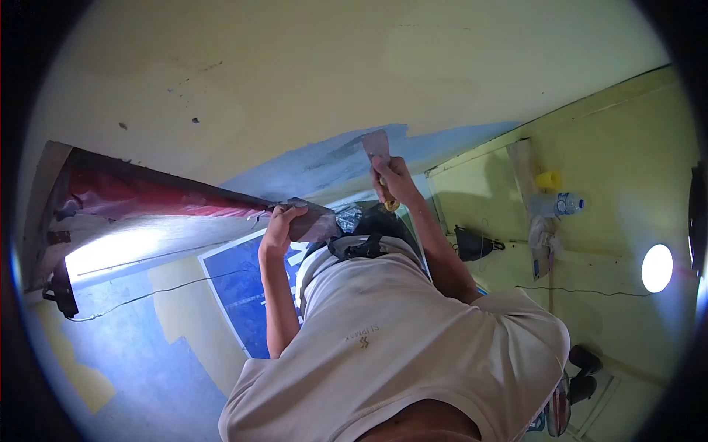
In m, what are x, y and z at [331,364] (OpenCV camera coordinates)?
(-0.031, 0.149, 0.197)

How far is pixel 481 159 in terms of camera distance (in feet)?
4.092

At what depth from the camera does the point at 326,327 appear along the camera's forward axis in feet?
0.835

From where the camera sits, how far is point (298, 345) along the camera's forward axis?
241 mm

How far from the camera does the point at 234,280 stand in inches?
76.21

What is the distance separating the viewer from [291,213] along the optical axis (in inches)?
16.66

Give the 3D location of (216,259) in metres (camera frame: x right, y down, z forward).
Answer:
(-1.519, 0.425, 1.991)

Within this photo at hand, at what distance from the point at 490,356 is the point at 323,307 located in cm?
22.8

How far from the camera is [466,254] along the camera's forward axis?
66.82 inches

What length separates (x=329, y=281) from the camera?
40.0 centimetres

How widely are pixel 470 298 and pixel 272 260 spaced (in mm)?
413

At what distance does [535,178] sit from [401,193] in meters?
0.838

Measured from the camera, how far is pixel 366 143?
405 millimetres

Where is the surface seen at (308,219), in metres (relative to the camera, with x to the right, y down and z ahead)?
(-0.109, 0.000, 0.449)

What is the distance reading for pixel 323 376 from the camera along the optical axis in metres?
0.184
